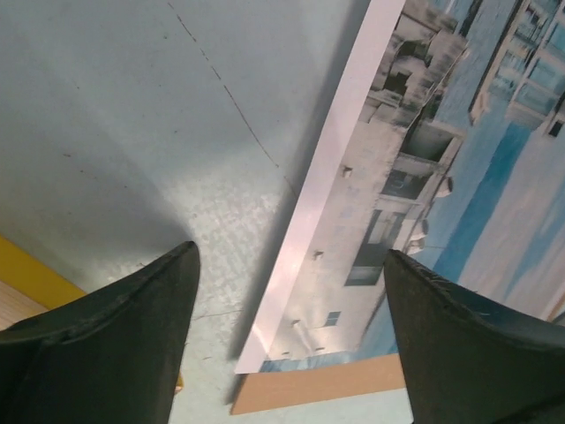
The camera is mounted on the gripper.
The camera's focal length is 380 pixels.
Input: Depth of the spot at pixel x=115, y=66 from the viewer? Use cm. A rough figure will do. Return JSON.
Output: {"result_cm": 10}
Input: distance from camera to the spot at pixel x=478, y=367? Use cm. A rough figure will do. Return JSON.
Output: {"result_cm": 8}
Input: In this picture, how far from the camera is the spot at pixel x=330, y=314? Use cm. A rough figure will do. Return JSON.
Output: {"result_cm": 20}
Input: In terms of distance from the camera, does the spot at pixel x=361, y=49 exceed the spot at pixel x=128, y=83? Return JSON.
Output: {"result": true}
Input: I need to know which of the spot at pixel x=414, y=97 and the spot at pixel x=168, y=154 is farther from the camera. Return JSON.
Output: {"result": "spot at pixel x=414, y=97"}
